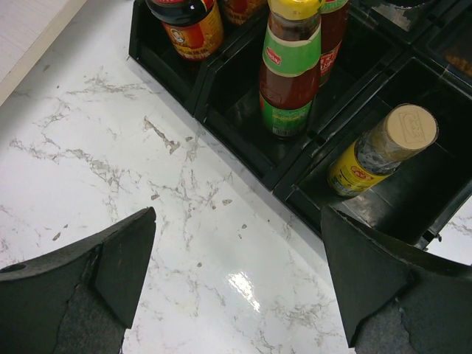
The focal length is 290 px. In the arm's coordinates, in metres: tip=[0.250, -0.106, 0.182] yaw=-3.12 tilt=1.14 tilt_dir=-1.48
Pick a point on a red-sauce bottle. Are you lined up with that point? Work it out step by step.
Red-sauce bottle: at (335, 11)
Going straight down, the gripper lands at: (262, 235)
Error right in the picture ≈ 0.070 m
Error up in the picture ≈ 0.160 m
Picture right, in the arm's axes = (cos(yaw), sin(yaw)) = (cos(-3.12), sin(-3.12)) = (-1.000, -0.022)
Picture up, in the arm's axes = (-sin(yaw), cos(yaw)) = (0.022, -1.000)
Move = error right * picture right + error up * picture up = 0.070 * (-1.000, -0.022) + 0.160 * (0.022, -1.000) = (-0.066, -0.162) m
Goal = tip + move = (0.250, -0.106) + (-0.066, -0.162) = (0.184, -0.268) m
Distance to move = sqrt((-0.066)^2 + (-0.162)^2) = 0.175 m
Lined up (within 0.02 m)? 0.175 >= 0.02, so no
